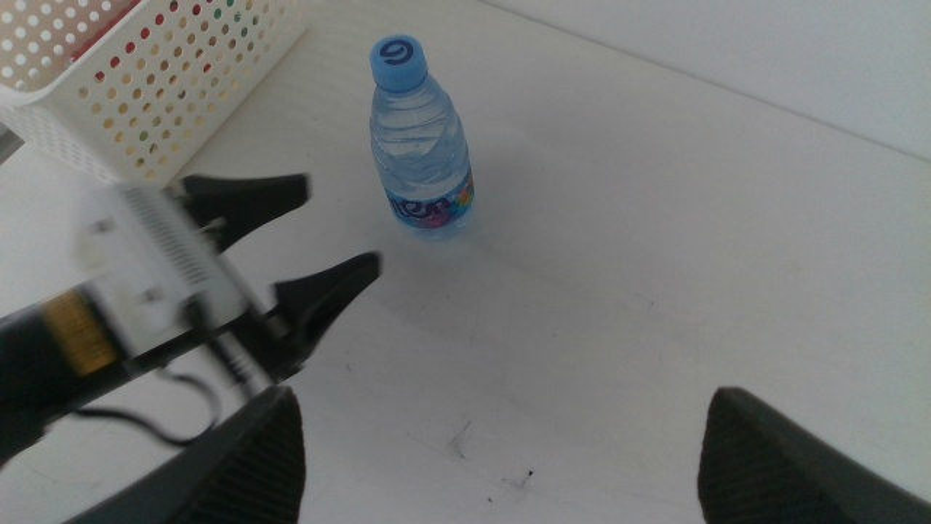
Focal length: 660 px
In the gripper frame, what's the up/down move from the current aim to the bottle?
up 1.2 cm
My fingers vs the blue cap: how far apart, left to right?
left 4.7 cm
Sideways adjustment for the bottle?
left 3.8 cm
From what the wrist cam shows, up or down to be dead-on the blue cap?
up
